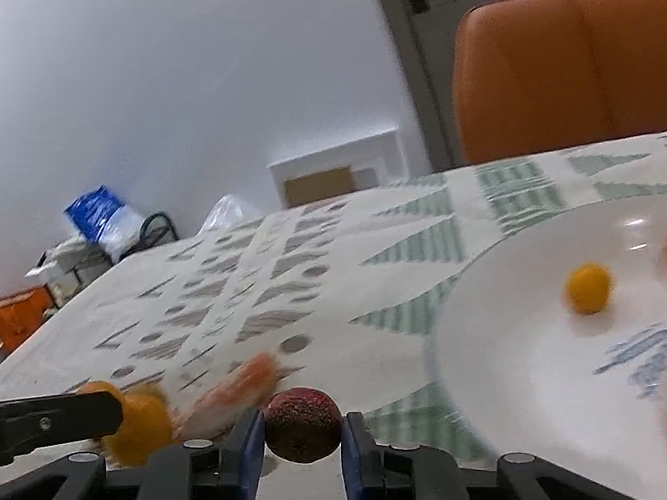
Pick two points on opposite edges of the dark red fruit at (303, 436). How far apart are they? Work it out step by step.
Actual size ≈ 1.9 cm
Edges: (303, 387), (303, 463)
Apparent size = 463 - 387 = 76 px
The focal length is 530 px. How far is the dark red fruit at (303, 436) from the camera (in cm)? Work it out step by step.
Distance = focal length * actual size / apparent size = 530 * 1.9 / 76 = 13.2 cm
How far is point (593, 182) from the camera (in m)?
0.361
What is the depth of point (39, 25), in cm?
168.9
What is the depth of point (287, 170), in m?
1.759
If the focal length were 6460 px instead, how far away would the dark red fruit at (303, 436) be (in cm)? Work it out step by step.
Distance = focal length * actual size / apparent size = 6460 * 1.9 / 76 = 161.5 cm
